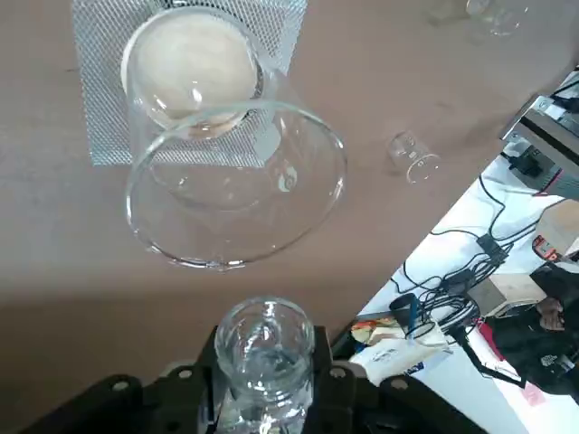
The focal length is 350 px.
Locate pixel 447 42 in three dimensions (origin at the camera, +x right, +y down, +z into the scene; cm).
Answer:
(18.7, -21.1, 41.5)

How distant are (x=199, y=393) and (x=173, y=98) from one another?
181mm

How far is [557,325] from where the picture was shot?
1261 mm

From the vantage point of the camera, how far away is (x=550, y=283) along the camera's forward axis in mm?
1206

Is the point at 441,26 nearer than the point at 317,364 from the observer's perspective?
No

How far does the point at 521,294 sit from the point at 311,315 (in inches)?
27.88

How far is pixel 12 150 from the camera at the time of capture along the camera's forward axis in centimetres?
34.3

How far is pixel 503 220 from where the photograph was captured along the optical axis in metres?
0.82

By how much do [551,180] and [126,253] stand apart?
28.63 inches

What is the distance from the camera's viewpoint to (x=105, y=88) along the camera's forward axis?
205mm

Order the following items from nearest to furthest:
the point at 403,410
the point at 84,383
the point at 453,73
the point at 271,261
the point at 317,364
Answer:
the point at 403,410, the point at 317,364, the point at 453,73, the point at 271,261, the point at 84,383

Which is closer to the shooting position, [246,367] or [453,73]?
[246,367]

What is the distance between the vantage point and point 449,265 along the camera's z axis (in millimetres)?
909

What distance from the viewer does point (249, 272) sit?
631 mm

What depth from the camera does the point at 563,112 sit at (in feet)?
1.92

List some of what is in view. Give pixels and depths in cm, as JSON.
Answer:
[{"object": "conical flask", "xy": [264, 353], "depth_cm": 12.6}]

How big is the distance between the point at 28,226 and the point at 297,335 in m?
0.42

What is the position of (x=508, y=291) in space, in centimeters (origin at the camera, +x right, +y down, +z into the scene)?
(66.8, 22.4, 106.4)
